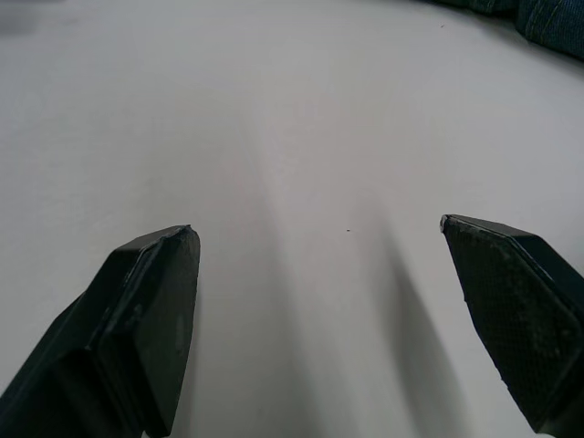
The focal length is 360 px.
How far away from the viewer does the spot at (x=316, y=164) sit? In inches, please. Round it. 7 inches
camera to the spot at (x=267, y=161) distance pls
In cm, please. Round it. 17 centimeters
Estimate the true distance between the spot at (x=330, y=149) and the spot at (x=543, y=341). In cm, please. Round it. 13 centimeters
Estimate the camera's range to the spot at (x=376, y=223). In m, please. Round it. 0.15 meters
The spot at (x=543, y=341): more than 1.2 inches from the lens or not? yes
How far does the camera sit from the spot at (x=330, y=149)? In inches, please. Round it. 7 inches
